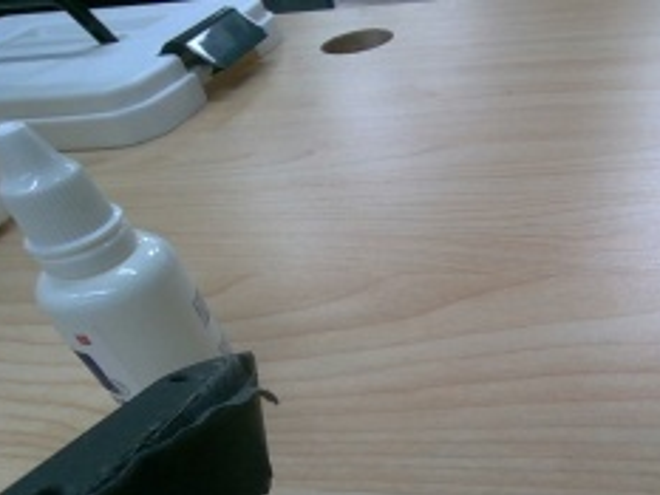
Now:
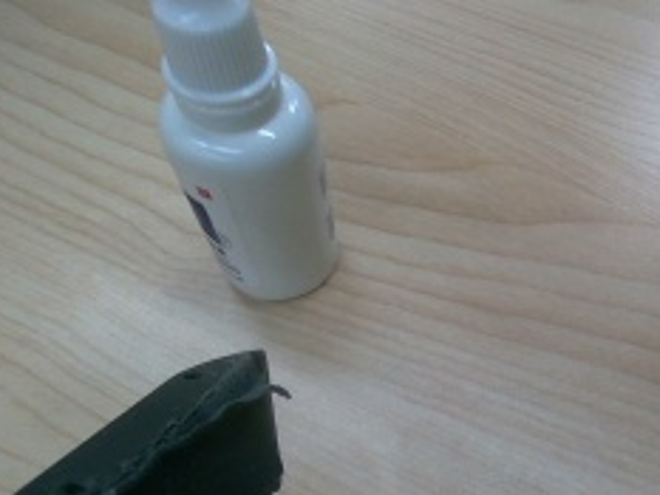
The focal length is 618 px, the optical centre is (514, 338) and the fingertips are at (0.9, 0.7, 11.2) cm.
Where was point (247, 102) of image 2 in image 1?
[97, 244]
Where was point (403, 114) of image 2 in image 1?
[301, 269]
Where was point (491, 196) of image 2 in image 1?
[387, 303]
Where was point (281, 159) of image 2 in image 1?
[144, 287]
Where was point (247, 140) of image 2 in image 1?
[109, 278]
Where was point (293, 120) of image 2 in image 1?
[151, 256]
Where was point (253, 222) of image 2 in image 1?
[137, 357]
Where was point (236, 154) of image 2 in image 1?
[102, 294]
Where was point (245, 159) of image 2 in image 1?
[110, 296]
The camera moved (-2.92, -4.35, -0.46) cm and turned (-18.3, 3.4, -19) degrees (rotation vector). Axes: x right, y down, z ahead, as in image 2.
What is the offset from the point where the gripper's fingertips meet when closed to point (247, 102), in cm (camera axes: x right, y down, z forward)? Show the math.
Match in image 1: (97, 244)
Lens distortion: small
With the camera's turn undone = (97, 244) rotated by (18.3, -3.4, 19) degrees = (72, -157)
Shift in y = -157 - 102 = -259 px
Pixels from centre = -157 - 338 = -495 px
Depth = (focal length * move down - pixels from centre * move ahead) / shift = (618 * (-4.35) - (-495) * (-0.46)) / (-259) = (-2688.3 - 227.7) / (-259) = -2916 / (-259) = 11.3 cm
Right of the camera = (x - centre x) * depth / focal length = (247 - 514) * 11.3 / 618 = -4.9 cm
Down from the camera = (y - centre y) * depth / focal length = (102 - 338) * 11.3 / 618 = -4.3 cm
From the fingertips = (right, down, depth) - fingertips = (-4.9, -4.3, 11.3) - (0.9, 0.7, 11.2) = (-5.8, -5.0, 0.1) cm
Is that point where the fingertips would close? no
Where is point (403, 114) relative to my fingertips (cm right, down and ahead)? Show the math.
Match in image 1: (301, 269)
Lens distortion: small
With the camera's turn undone = (301, 269) rotated by (18.3, -3.4, 19) degrees = (307, -32)
Shift in y = -32 - 114 = -146 px
Pixels from centre = -32 - 338 = -370 px
Depth = (focal length * move down - pixels from centre * move ahead) / shift = (618 * (-4.35) - (-370) * (-0.46)) / (-146) = (-2688.3 - 170.2) / (-146) = -2858.5 / (-146) = 19.6 cm
Right of the camera = (x - centre x) * depth / focal length = (403 - 514) * 19.6 / 618 = -3.5 cm
Down from the camera = (y - centre y) * depth / focal length = (114 - 338) * 19.6 / 618 = -7.1 cm
From the fingertips = (right, down, depth) - fingertips = (-3.5, -7.1, 19.6) - (0.9, 0.7, 11.2) = (-4.4, -7.8, 8.4) cm
Is that point where the fingertips would close? no
